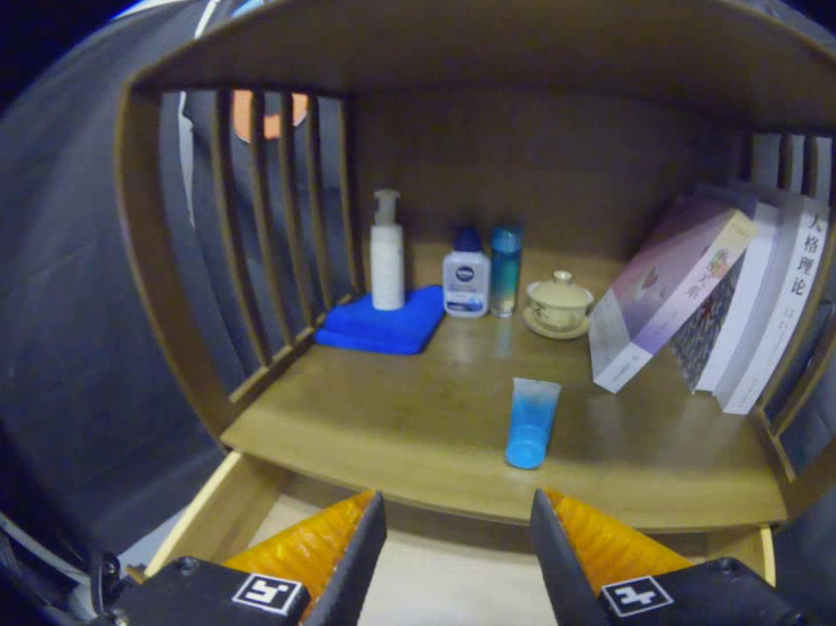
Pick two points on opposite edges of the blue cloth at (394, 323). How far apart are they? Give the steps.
Physical size ≈ 16.1 cm
Opposite edges: (315, 335), (442, 317)
Apparent size = √((442 − 315)² + (335 − 317)²) = 128 px
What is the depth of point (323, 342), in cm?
42.2
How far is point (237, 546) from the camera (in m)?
0.26
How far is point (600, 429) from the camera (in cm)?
31.1
